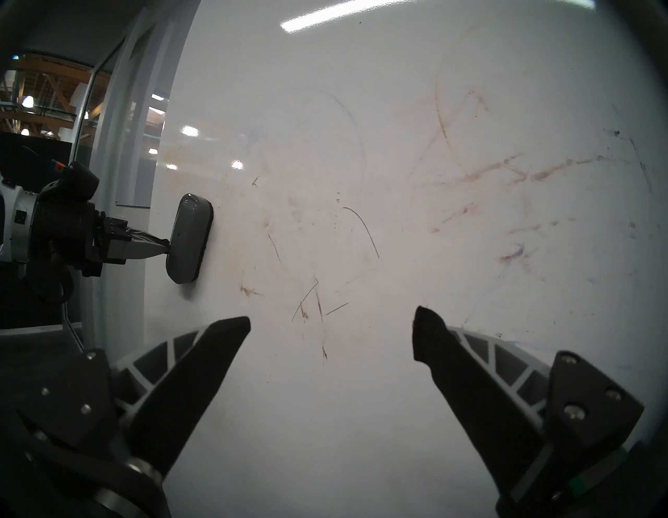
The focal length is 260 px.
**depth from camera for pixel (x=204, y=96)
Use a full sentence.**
From the lens, pixel (x=204, y=96) is about 35.6 centimeters away.

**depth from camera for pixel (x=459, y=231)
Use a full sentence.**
From the lens, pixel (x=459, y=231) is about 19.0 centimeters away.

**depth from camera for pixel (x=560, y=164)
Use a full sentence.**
From the lens, pixel (x=560, y=164) is about 15.3 centimeters away.

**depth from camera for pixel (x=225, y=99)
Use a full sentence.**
From the lens, pixel (x=225, y=99) is about 33.1 centimeters away.

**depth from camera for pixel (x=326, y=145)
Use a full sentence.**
From the lens, pixel (x=326, y=145) is about 25.0 centimeters away.

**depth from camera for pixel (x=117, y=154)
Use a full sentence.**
From the lens, pixel (x=117, y=154) is about 126.8 centimeters away.

